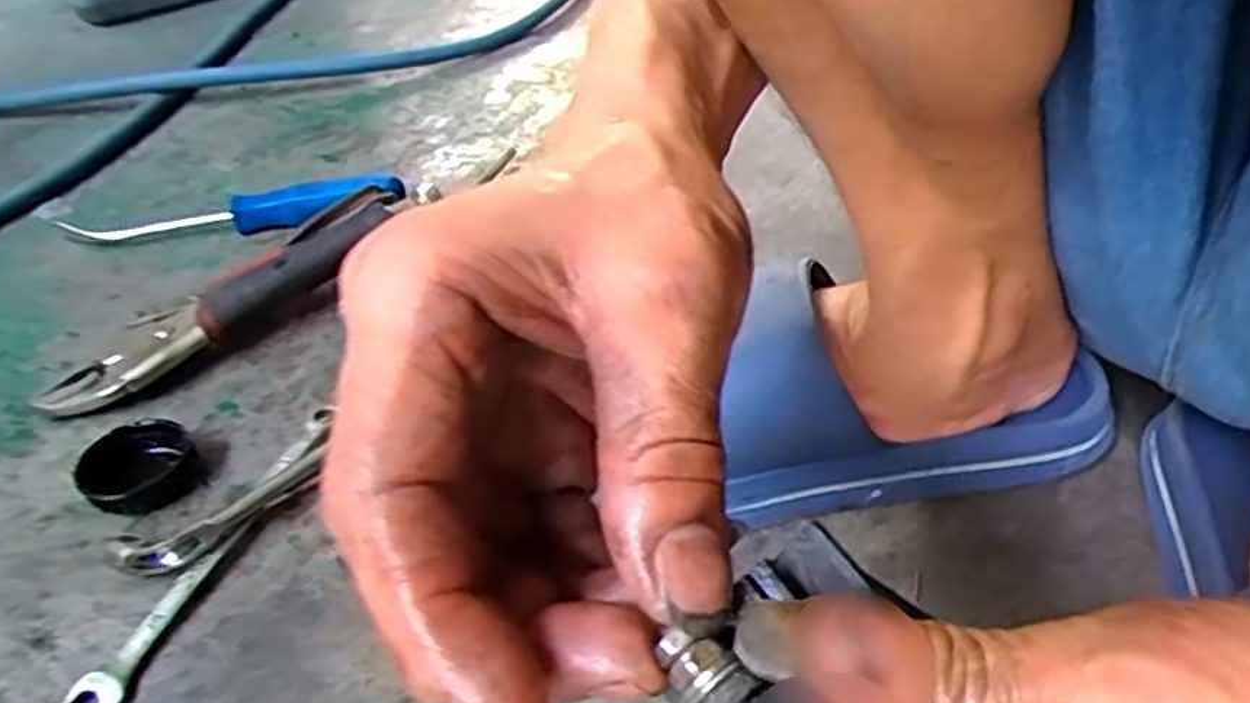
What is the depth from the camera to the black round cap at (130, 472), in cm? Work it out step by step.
Edges: (72, 472), (202, 472)
Actual size across the line of sight ~ 5.9 cm
Size in pixels = 202 - 72 = 130 px
Focal length ~ 900 px
Distance = focal length * actual size / size in pixels = 900 * 5.9 / 130 = 40.8 cm
